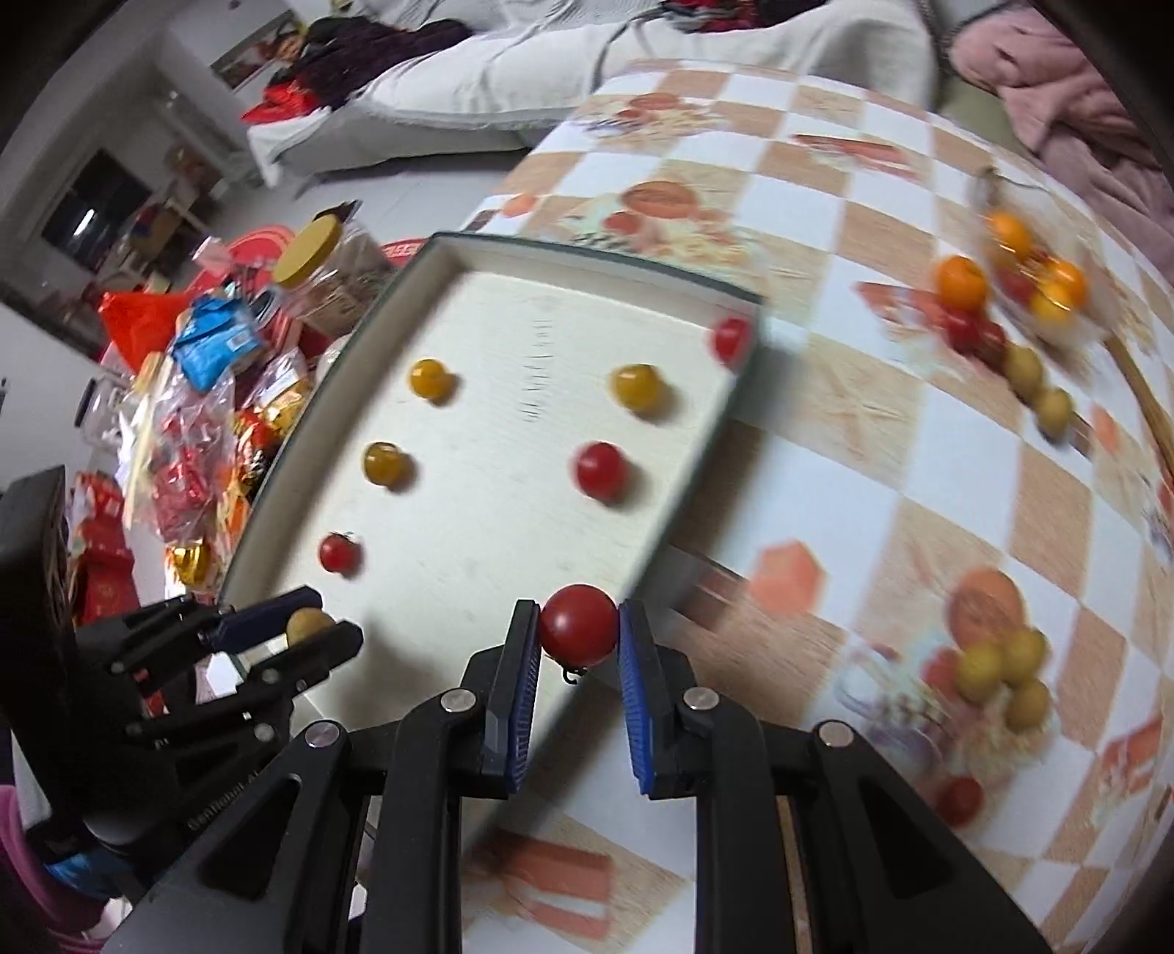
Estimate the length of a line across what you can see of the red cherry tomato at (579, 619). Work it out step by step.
Actual span ≈ 2.3 cm
Endpoints: (579, 584), (579, 669)
Span in pixels = 669 − 584 = 85 px
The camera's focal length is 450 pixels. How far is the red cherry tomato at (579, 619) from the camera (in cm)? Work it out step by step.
Distance from the camera = focal length × actual span ÷ span in pixels = 450 × 2.3 ÷ 85 = 12.2 cm
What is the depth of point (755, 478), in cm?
18.2
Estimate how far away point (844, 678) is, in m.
0.148
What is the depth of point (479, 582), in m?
0.199
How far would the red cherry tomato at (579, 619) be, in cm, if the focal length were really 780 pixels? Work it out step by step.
Distance from the camera = focal length × actual span ÷ span in pixels = 780 × 2.3 ÷ 85 = 21.1 cm
